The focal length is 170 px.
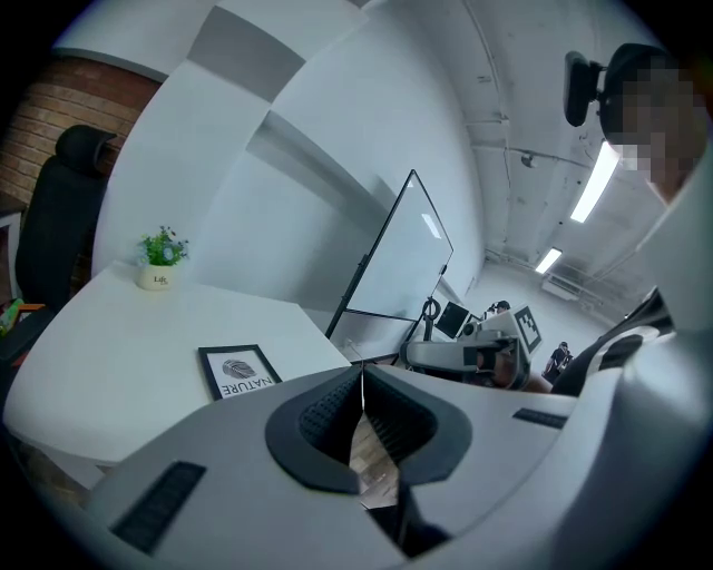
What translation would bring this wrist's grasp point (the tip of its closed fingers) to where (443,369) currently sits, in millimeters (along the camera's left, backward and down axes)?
(-76, -37, 30)

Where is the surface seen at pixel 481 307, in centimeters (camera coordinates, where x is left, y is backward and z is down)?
(-366.5, -435.6, 68.3)

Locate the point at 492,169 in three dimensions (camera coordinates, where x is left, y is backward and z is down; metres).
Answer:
(-1.921, -1.747, -1.658)

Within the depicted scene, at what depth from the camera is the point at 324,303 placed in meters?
1.22

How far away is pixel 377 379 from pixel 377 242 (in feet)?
2.86

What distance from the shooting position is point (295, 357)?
45.5 centimetres

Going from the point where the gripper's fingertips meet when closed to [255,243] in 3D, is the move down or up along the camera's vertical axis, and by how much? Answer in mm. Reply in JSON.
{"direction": "up", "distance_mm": 264}

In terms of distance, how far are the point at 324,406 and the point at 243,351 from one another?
16.13 inches

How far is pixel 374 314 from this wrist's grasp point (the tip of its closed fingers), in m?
1.07

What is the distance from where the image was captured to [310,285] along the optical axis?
3.530ft

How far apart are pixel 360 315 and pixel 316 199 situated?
1.07m

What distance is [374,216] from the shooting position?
47.51 inches

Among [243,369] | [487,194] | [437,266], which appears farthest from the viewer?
[487,194]

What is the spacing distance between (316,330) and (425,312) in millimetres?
957

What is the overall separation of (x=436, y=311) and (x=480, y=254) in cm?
369.4

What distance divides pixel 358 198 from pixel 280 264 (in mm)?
653

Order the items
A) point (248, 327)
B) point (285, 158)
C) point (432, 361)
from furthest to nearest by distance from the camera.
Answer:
point (285, 158) → point (248, 327) → point (432, 361)

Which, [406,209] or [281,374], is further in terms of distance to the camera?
[406,209]

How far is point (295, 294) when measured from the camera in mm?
1028

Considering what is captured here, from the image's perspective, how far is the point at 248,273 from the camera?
788 millimetres

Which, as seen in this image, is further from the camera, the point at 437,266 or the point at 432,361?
the point at 437,266

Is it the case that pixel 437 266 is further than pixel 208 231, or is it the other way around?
pixel 437 266

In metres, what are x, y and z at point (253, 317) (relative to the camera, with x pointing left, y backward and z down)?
(0.369, -0.527, 0.115)

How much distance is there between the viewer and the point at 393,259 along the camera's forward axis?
106.0 centimetres

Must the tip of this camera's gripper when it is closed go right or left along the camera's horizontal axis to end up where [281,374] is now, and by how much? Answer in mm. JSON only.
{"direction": "left", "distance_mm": 200}

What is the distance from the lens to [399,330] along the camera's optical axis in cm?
231.6

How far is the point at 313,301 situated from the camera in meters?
1.14
